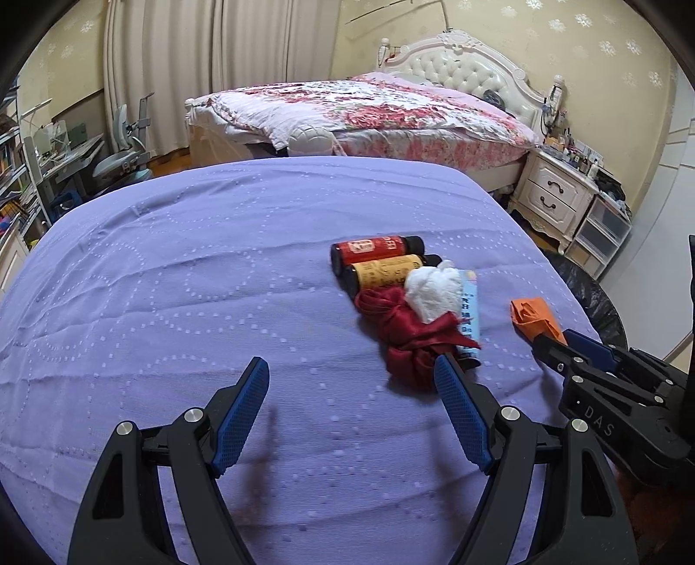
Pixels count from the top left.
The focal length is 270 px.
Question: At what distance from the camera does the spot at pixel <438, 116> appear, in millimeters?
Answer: The camera is 769 mm from the spot at pixel <438, 116>.

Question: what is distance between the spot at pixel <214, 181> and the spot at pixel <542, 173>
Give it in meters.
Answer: About 1.827 m, straight-line.

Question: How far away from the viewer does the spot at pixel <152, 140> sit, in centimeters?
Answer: Looks like 170.8 cm.

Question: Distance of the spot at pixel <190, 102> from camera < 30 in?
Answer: No

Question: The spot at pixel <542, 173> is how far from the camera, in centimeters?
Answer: Estimated at 126.5 cm.

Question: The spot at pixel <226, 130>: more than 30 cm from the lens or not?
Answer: Yes

